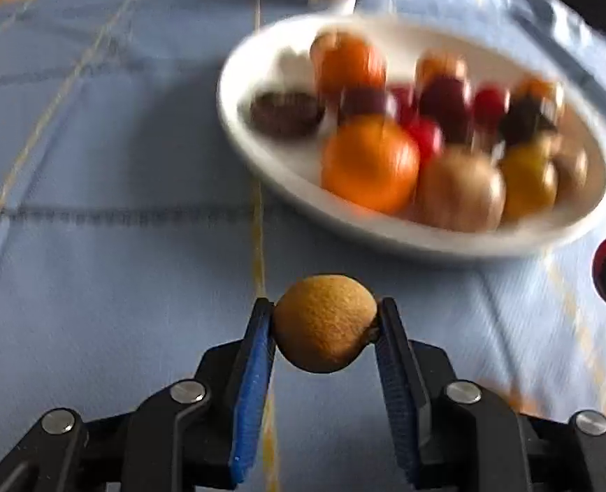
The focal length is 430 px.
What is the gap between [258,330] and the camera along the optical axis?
0.109 meters

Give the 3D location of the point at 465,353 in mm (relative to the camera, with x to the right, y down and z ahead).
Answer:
(71, 49, 177)

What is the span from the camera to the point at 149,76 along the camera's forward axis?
0.999 feet

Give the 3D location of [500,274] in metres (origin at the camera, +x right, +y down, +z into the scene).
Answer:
(0.102, 0.016, 0.206)

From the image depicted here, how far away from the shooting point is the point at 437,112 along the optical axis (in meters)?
0.253

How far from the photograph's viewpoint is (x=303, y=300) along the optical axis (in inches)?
4.57

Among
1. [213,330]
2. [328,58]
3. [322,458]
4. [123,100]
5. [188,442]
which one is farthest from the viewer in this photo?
[123,100]

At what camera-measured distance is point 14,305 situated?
0.569 ft

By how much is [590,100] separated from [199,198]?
386 mm

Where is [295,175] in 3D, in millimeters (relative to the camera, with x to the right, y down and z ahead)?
(-4, -38, 230)

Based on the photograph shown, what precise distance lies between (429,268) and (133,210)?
0.156m

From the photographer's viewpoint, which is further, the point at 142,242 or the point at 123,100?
the point at 123,100

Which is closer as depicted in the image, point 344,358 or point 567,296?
point 344,358

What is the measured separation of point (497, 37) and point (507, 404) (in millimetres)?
483

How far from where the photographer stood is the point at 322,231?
0.217m

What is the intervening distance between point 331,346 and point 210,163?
0.164 meters

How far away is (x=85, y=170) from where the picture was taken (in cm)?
23.3

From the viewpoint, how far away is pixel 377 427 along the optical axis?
0.156m

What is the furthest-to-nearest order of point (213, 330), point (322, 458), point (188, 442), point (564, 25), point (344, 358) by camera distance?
point (564, 25) → point (213, 330) → point (322, 458) → point (344, 358) → point (188, 442)

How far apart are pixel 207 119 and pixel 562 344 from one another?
250 mm

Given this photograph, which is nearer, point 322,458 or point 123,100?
point 322,458

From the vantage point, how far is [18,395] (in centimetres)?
14.8

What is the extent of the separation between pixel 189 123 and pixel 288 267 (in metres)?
0.130
